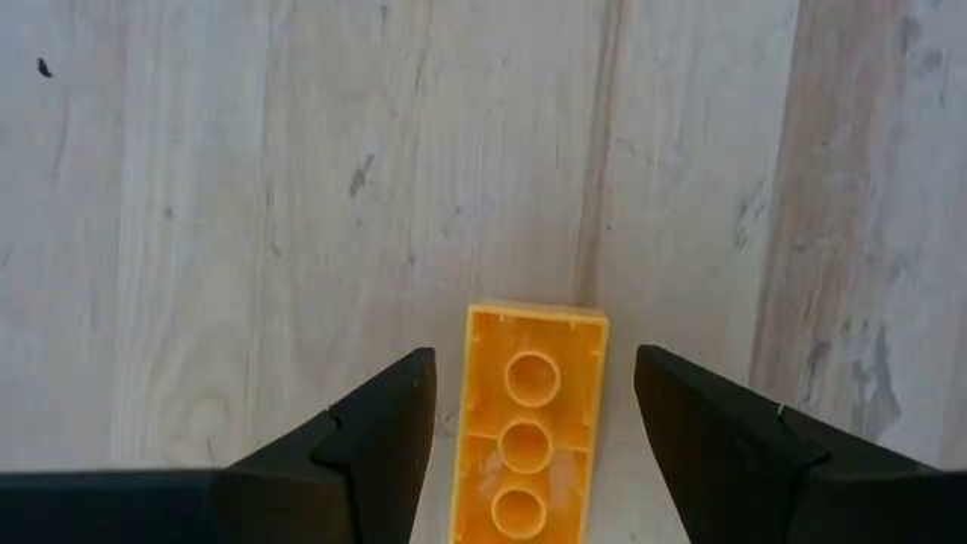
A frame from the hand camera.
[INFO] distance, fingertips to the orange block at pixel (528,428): 1.9 centimeters.
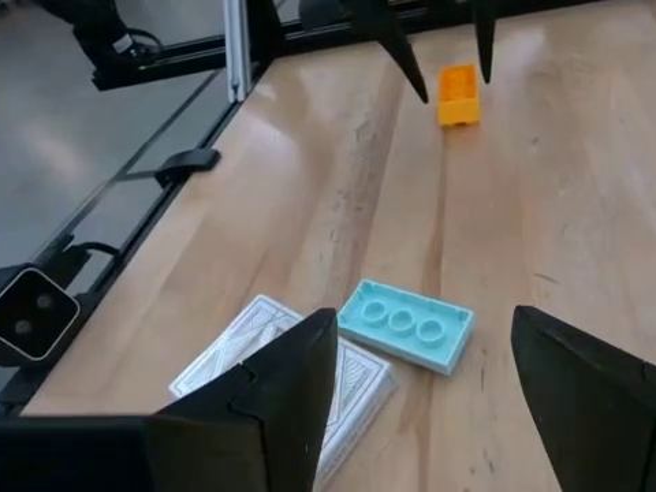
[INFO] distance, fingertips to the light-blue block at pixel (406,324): 11.3 centimeters.
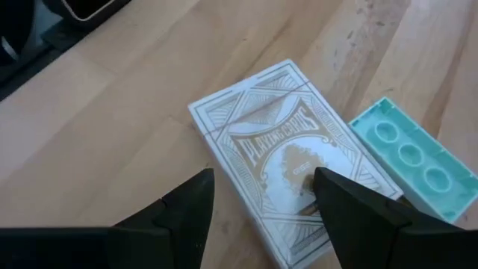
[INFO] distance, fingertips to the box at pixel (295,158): 1.7 centimeters.
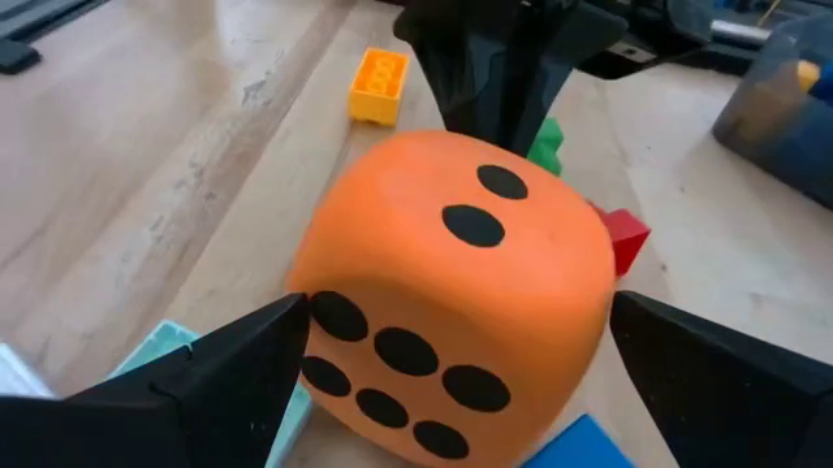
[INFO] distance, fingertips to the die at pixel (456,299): 2.2 centimeters.
